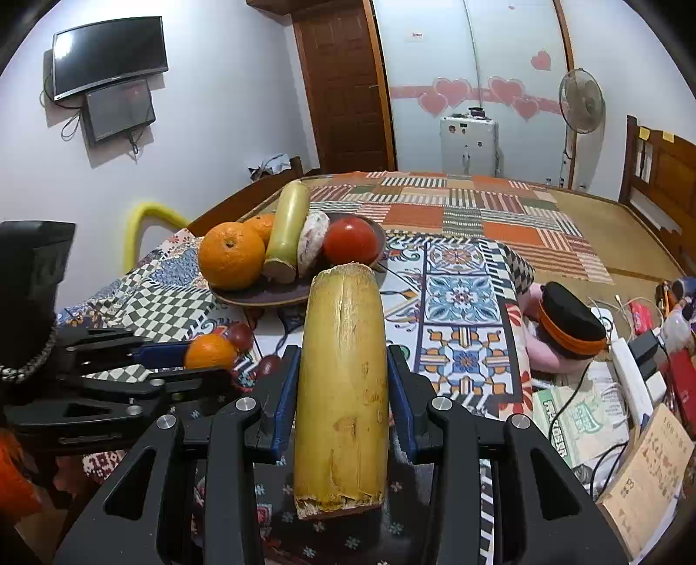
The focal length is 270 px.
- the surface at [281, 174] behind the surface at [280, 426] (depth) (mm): 1214
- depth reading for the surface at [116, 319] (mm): 284
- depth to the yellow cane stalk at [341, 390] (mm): 88
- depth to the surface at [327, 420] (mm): 82
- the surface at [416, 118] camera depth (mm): 1699
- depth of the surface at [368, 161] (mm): 2591
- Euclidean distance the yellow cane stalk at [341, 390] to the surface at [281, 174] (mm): 1387
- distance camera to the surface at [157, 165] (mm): 1135
